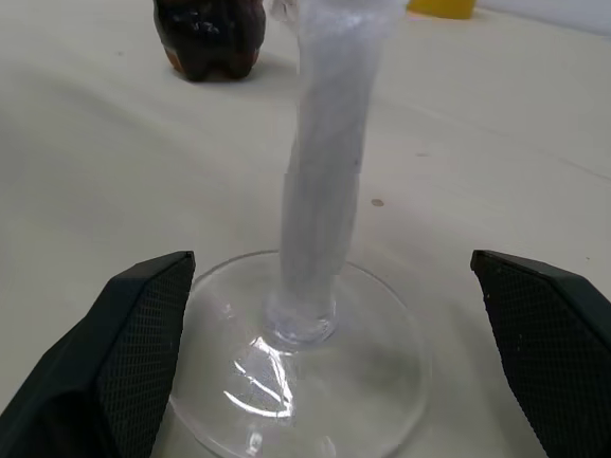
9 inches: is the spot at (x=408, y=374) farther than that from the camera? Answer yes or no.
no
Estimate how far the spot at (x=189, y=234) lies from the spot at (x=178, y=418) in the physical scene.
Straight-line distance, the spot at (x=178, y=418) to the spot at (x=189, y=234): 2.6 inches.
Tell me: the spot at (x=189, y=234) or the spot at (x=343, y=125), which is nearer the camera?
Comparing how far the spot at (x=189, y=234) and the spot at (x=343, y=125) are from the camera, the nearer is the spot at (x=343, y=125).
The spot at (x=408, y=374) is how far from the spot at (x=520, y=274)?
The real-world distance between the spot at (x=520, y=274) and the spot at (x=408, y=374) is approximately 1.7 inches.
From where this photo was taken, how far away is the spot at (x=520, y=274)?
The spot at (x=520, y=274) has a depth from the camera of 3.3 inches.
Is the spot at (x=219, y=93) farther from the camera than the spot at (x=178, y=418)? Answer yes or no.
yes
